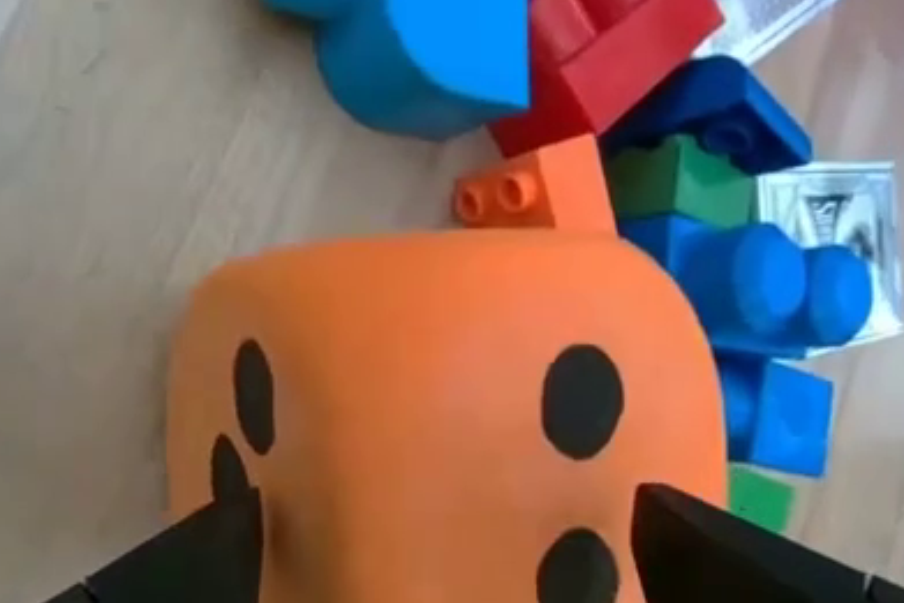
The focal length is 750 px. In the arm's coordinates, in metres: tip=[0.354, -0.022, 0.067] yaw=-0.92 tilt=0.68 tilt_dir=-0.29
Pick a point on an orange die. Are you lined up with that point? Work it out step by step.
Orange die: pixel (440, 396)
Where the gripper would land if lowered vertically: (445, 510)
Gap right in the image ≈ -0.009 m
Gap up in the image ≈ 0.016 m
Image right, in the arm's axes = (cos(yaw), sin(yaw)) = (cos(-0.92), sin(-0.92)) = (0.606, -0.796)
Image up, in the arm's axes = (-sin(yaw), cos(yaw)) = (0.796, 0.606)
Move = gap right × image right + gap up × image up = -0.009 × (0.606, -0.796) + 0.016 × (0.796, 0.606) = (0.007, 0.017) m
Target = tip + move = (0.354, -0.022) + (0.007, 0.017) = (0.361, -0.005) m
Distance to move = √(0.007² + 0.017²) = 0.018 m
Lined up (within 0.02 m)? 0.018 < 0.02, so yes
